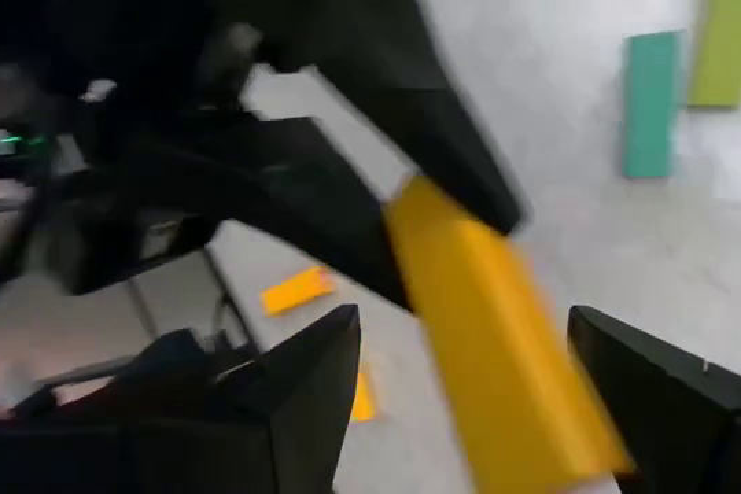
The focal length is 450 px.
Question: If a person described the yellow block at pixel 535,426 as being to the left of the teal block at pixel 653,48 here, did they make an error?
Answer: no

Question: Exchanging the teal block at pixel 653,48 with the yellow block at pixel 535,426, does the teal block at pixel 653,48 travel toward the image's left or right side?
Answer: left

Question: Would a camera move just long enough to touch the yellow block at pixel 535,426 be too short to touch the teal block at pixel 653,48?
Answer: yes

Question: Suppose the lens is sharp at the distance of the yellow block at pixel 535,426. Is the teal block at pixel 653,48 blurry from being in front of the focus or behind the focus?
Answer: behind the focus

